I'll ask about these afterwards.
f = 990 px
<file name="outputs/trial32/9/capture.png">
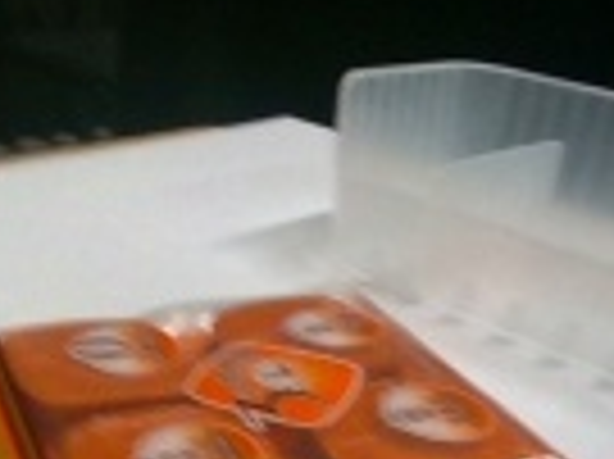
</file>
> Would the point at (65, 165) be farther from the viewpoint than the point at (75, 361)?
yes
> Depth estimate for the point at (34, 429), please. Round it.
0.28 meters
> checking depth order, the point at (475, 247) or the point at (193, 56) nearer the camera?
the point at (475, 247)
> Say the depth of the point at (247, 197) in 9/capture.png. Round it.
0.58 meters
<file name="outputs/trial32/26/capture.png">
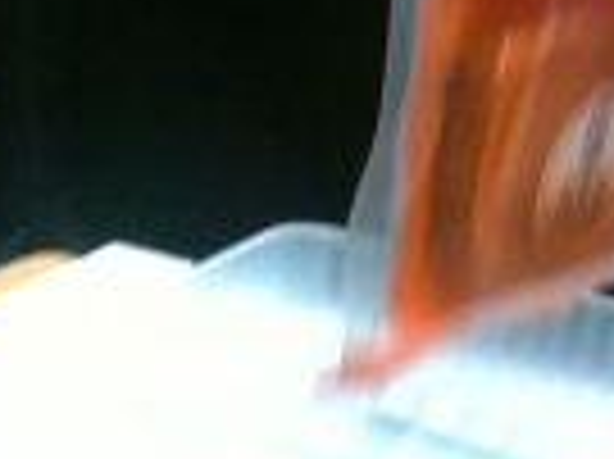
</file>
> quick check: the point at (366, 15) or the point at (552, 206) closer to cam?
the point at (552, 206)
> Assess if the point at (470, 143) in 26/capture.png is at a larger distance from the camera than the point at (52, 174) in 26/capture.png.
no
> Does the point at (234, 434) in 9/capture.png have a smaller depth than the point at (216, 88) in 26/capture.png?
yes
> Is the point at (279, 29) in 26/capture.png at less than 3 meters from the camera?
yes
